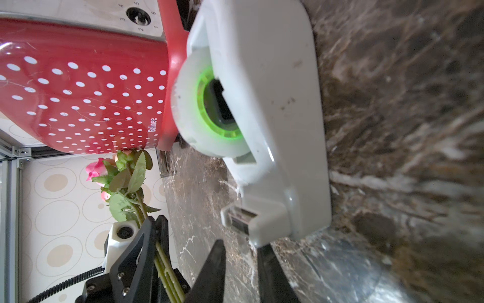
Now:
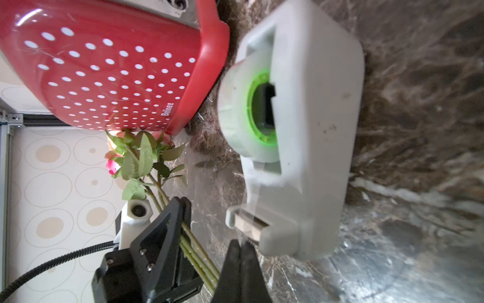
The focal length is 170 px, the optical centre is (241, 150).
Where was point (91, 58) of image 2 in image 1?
[61, 83]
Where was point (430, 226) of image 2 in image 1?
[401, 216]
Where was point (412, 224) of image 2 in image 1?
[383, 215]
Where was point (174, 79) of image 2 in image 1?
[150, 94]
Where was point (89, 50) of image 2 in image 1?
[57, 76]
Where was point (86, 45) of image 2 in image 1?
[52, 70]
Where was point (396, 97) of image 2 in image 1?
[346, 75]
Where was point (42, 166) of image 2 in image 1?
[50, 195]
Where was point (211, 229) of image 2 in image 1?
[208, 242]
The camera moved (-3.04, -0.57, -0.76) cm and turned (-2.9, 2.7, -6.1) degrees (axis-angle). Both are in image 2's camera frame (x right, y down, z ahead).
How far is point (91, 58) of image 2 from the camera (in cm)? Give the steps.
Same point in image 1: (61, 83)
Lens distortion: small, but non-square pixels can throw off triangulation
Depth ≈ 15.0 cm
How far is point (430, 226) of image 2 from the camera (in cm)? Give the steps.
Same point in image 1: (401, 216)
Lens distortion: small, but non-square pixels can throw off triangulation
Depth ≈ 7.8 cm
